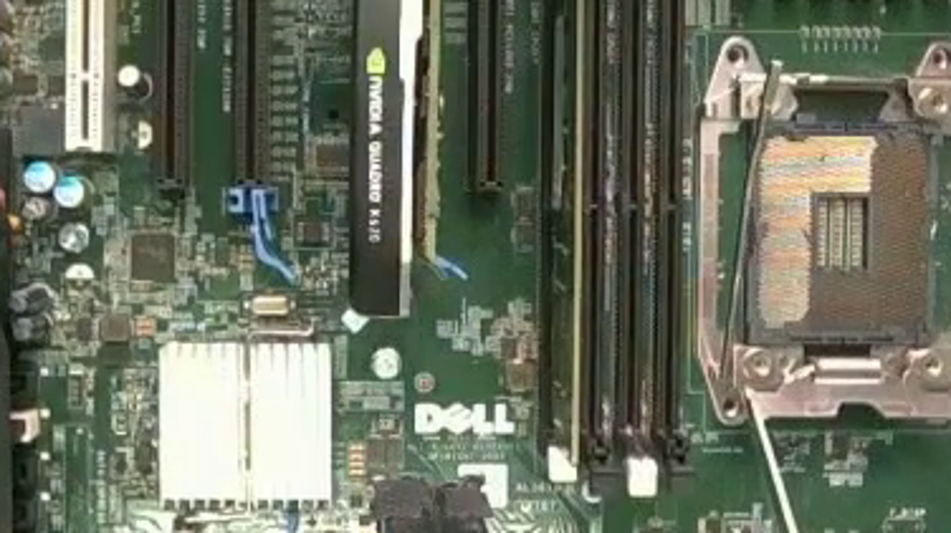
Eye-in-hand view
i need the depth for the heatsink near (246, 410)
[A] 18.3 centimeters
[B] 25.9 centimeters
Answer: B
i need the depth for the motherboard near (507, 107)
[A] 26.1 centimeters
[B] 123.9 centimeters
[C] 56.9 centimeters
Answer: A
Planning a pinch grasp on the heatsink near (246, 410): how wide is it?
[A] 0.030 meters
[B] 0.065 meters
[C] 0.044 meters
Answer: C
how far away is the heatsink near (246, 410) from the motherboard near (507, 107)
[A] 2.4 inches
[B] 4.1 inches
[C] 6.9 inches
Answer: B
